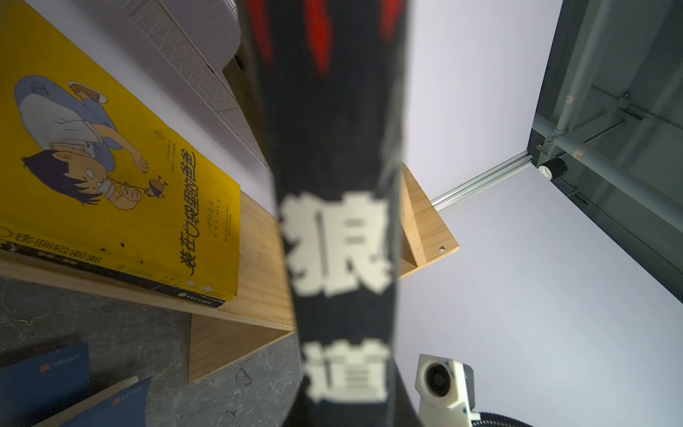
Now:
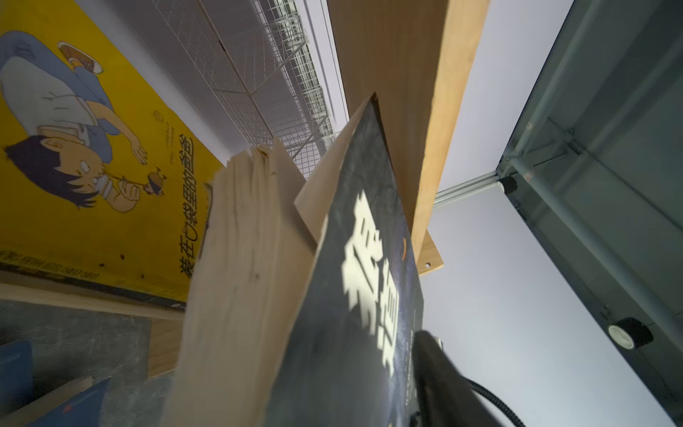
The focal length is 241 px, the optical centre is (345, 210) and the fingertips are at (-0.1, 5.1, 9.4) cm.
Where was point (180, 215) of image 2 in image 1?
[181, 215]
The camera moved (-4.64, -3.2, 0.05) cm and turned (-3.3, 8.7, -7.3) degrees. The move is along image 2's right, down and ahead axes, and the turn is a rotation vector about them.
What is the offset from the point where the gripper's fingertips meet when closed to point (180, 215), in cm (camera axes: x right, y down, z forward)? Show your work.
Same point in image 1: (181, 215)
Lens distortion: small
With the camera's turn undone = (181, 215) rotated by (3.3, -8.7, 7.3) degrees = (122, 175)
Parallax in x = 122 - 180 = -58 px
Pixels from centre = 122 - 345 = -223 px
Depth = (focal length * move right - pixels from centre * move ahead) / parallax = (241 * (-4.64) - (-223) * 0.05) / (-58) = (-1118.24 - (-11.15)) / (-58) = -1107.09 / (-58) = 19.1 cm
Right of the camera = (x - centre x) * depth / focal length = (180 - 345) * 19.1 / 241 = -13.1 cm
Down from the camera = (y - centre y) * depth / focal length = (215 - 210) * 19.1 / 241 = 0.4 cm
Offset = (right, down, depth) - fingertips = (-13.1, 0.4, 19.1) - (-0.1, 5.1, 9.4) = (-13.0, -4.7, 9.7) cm
Is that point where the fingertips would close? no
